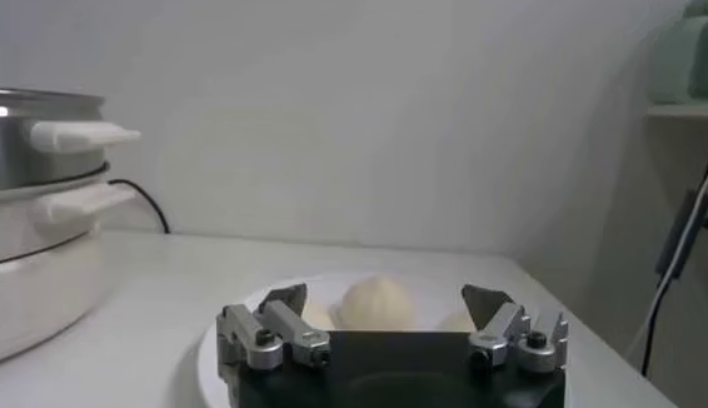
does the camera sit more than 37 inches from the spot at [111, 280]
Yes or no?
no
The spot at [285, 179] — depth (inches)?
27.1 inches
What's the distance from my viewpoint to the spot at [235, 184] (inches)?
27.0 inches
